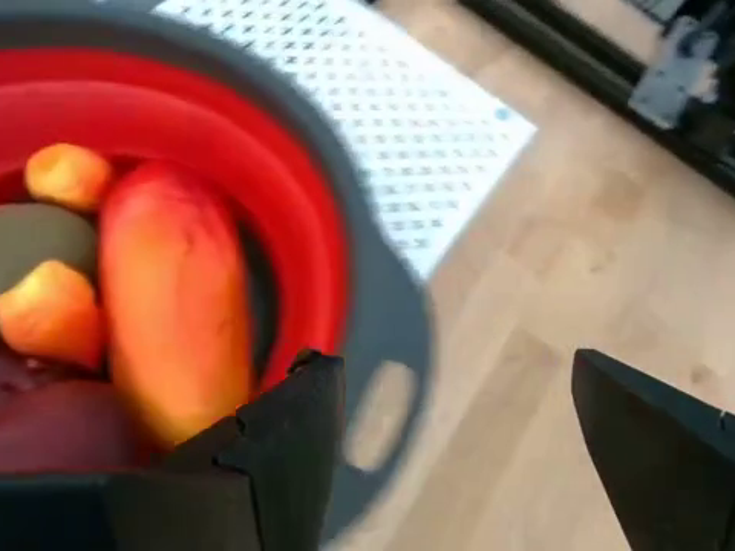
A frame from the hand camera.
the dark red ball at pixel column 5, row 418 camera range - 132 mm
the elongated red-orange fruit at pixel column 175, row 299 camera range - 170 mm
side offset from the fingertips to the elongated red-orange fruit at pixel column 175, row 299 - 92 mm to the left
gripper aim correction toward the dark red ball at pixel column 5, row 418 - 119 mm to the left; 25 mm down
